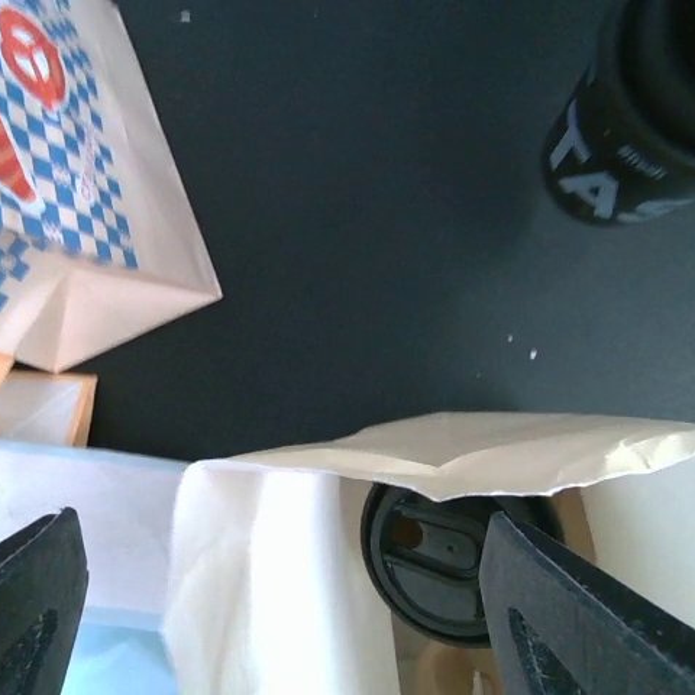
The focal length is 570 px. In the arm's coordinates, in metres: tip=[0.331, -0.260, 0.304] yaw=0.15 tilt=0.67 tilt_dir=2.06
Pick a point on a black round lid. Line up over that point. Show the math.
Black round lid: at (422, 543)
Going straight down, the gripper lands at: (383, 490)
Offset right in the picture: about 0.016 m
Offset up in the picture: about -0.023 m
Picture right, in the arm's axes = (cos(yaw), sin(yaw)) = (cos(0.15), sin(0.15)) = (0.989, 0.149)
Picture up, in the arm's axes = (-sin(yaw), cos(yaw)) = (-0.149, 0.989)
Move = offset right * picture right + offset up * picture up = 0.016 * (0.989, 0.149) + (-0.023) * (-0.149, 0.989) = (0.019, -0.020) m
New position = tip + move = (0.331, -0.260) + (0.019, -0.020) = (0.350, -0.280) m
Distance to move = sqrt(0.019^2 + (-0.020)^2) = 0.028 m
Lined up to begin with (within 0.02 m)? 0.028 >= 0.02, so no
